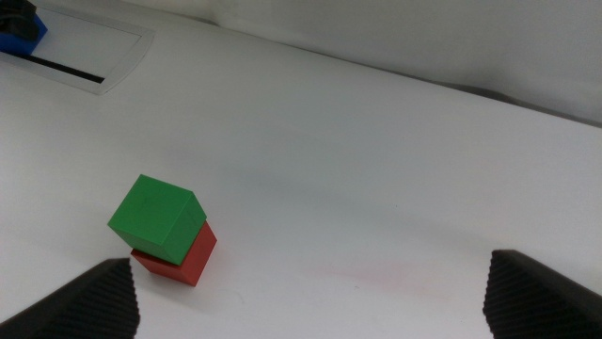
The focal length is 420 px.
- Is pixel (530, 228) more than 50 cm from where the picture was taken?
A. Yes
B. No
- B
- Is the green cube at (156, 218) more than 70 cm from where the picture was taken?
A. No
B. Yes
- A
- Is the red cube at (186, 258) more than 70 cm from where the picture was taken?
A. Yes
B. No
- B
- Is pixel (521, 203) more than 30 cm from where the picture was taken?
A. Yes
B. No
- A
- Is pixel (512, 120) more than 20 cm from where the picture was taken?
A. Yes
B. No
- A
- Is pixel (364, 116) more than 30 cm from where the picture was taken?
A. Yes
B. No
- A
